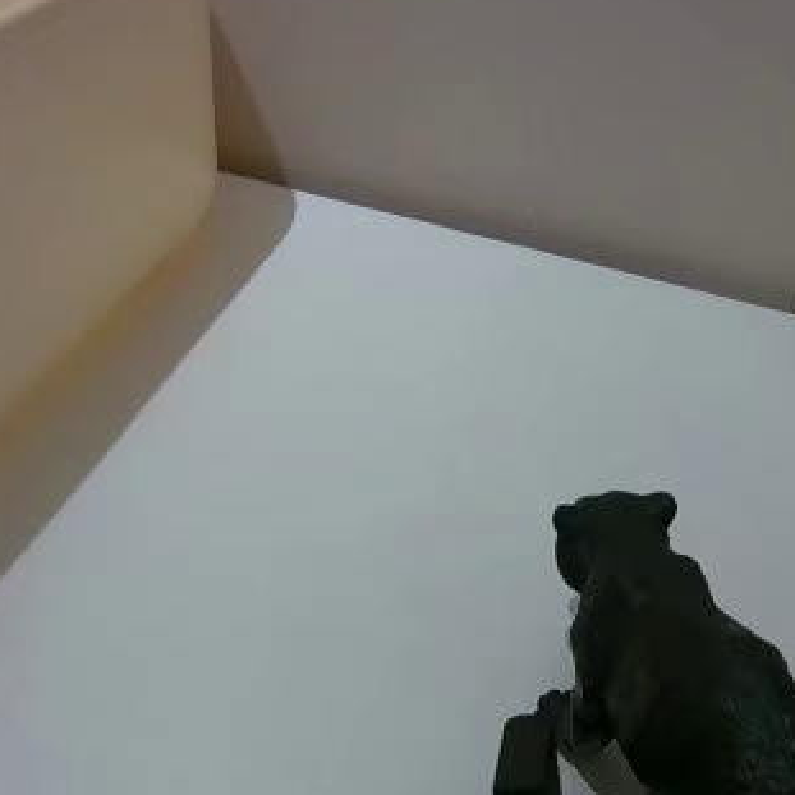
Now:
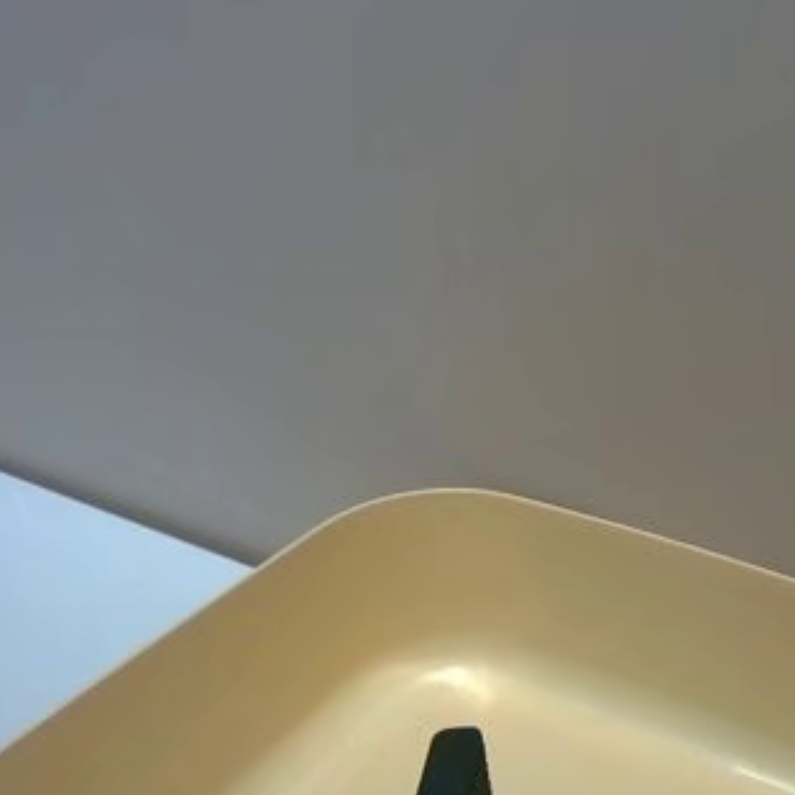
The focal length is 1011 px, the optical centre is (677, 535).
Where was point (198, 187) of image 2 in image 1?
out of view
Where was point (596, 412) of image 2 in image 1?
out of view
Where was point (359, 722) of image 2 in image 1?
out of view
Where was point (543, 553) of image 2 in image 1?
out of view
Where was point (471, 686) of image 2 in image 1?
out of view
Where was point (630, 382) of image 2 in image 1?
out of view
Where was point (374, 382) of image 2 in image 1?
out of view
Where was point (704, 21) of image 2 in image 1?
out of view
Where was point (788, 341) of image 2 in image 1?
out of view
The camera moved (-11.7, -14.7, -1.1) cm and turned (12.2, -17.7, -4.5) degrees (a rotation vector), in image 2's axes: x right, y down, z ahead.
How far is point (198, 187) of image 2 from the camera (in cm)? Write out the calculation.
Match in image 1: out of view, so can't triangulate
Depth by eye ≈ 33.6 cm
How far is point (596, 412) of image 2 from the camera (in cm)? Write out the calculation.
Match in image 1: out of view, so can't triangulate
Depth by eye ≈ 31.7 cm
